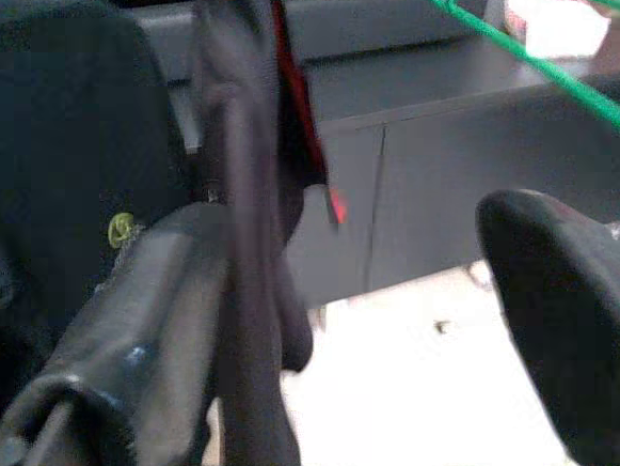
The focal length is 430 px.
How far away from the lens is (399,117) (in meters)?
0.544

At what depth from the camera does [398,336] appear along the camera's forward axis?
990 millimetres

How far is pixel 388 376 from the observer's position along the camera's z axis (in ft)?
2.992

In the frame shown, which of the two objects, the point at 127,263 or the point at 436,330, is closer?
the point at 127,263

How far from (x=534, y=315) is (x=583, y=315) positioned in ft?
0.042

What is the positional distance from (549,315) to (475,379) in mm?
942

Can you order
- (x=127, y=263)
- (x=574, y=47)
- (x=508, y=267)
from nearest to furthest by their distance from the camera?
(x=127, y=263), (x=508, y=267), (x=574, y=47)

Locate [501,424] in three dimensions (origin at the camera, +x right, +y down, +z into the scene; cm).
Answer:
(37.3, 37.5, 84.1)

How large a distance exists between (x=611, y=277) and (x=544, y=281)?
12 mm

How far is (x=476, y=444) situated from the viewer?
0.811m

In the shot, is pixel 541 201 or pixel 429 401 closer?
pixel 541 201

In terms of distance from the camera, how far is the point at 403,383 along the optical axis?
2.954 feet

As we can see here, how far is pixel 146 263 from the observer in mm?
66

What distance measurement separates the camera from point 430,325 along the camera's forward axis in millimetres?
1016

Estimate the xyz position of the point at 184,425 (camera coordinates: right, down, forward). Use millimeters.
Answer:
(-19, 28, 63)

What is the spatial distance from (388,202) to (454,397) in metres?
0.515

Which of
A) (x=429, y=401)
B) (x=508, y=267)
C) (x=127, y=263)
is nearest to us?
(x=127, y=263)

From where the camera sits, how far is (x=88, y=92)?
0.244 meters

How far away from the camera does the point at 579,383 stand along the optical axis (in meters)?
0.067

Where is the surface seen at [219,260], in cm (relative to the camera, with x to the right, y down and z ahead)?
(-1.6, 0.5, 7.8)
